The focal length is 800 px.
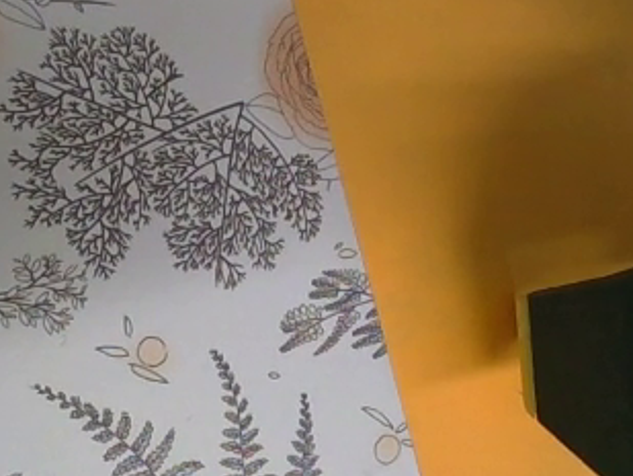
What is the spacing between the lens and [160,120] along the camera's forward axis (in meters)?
0.194

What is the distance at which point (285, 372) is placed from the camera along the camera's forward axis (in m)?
0.206

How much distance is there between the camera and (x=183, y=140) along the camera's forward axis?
7.75 inches

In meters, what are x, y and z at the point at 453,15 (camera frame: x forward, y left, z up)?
(0.251, -0.042, 0.069)

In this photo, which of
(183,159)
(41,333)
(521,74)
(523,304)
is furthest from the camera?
(521,74)

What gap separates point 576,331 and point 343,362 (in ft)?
0.194

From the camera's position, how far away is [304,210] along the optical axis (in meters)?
0.214

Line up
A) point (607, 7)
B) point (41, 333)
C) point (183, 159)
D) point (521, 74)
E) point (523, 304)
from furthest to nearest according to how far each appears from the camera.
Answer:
point (607, 7) > point (521, 74) > point (523, 304) > point (183, 159) > point (41, 333)

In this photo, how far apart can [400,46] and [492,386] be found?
0.343 feet

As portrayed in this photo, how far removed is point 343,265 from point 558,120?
0.101 metres

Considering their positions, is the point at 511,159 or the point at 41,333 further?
the point at 511,159

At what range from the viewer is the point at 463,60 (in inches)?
9.90

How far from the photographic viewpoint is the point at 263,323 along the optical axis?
20.4 cm

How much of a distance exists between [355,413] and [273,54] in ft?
0.323

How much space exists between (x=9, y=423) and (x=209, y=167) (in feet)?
0.254

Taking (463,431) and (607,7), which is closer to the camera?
(463,431)

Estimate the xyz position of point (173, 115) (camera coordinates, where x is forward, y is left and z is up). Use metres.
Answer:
(0.196, 0.036, 0.030)

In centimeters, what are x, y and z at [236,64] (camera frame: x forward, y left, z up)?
(20.7, 2.1, 4.5)

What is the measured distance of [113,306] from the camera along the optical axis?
0.183 metres

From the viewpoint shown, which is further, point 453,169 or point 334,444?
point 453,169

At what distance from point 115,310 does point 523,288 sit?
0.132 m

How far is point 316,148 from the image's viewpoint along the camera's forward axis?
0.218 m

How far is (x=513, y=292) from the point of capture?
0.252 meters
